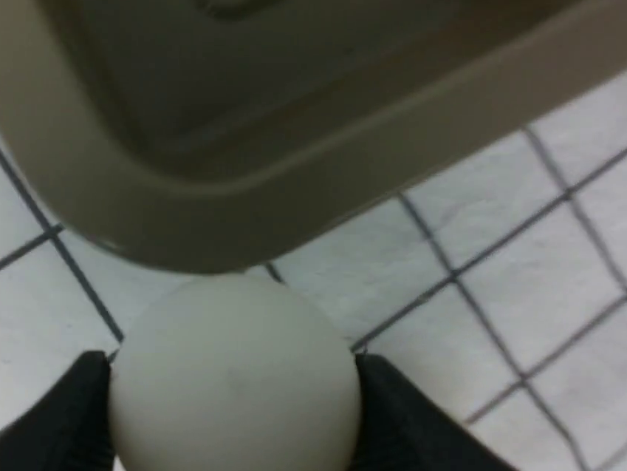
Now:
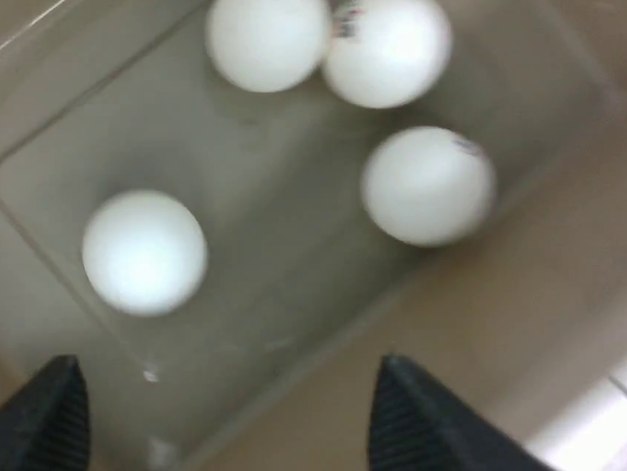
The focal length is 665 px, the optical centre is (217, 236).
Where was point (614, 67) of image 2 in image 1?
out of view
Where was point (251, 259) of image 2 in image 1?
out of view
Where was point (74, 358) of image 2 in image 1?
on the gripper
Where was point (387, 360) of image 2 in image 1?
on the gripper
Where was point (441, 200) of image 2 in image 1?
out of view
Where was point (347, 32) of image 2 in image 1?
out of view
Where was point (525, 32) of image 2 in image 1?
out of view
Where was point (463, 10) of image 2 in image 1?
out of view
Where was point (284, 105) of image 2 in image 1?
out of view
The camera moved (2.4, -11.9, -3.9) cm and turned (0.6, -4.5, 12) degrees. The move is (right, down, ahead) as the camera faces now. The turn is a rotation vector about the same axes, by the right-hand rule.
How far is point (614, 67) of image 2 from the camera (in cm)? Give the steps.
Same point in image 1: out of view, so can't triangulate
Depth by eye ≈ 24.6 cm
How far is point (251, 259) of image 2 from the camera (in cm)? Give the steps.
Same point in image 1: out of view, so can't triangulate
Depth by eye ≈ 23.5 cm
